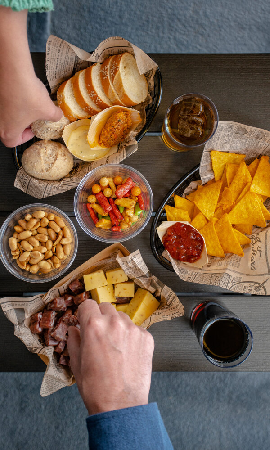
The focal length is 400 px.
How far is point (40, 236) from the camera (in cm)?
59.4
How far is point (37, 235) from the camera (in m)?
0.597
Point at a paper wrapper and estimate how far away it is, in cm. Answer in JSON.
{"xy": [62, 72], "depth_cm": 58.8}
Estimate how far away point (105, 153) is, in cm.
60.2
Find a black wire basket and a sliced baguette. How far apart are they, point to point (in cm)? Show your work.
Black wire basket: pixel (139, 135), depth ≈ 58.7 cm
Sliced baguette: pixel (128, 80), depth ≈ 57.3 cm
Offset across the image ≈ 7.6 cm
Depth offset = 58.7 − 57.3 = 1.4 cm
Total distance = √(offset across the image² + depth offset²) = √(7.6² + 1.4²) = 7.7 cm
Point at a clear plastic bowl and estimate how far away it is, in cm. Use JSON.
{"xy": [87, 191], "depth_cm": 62.0}
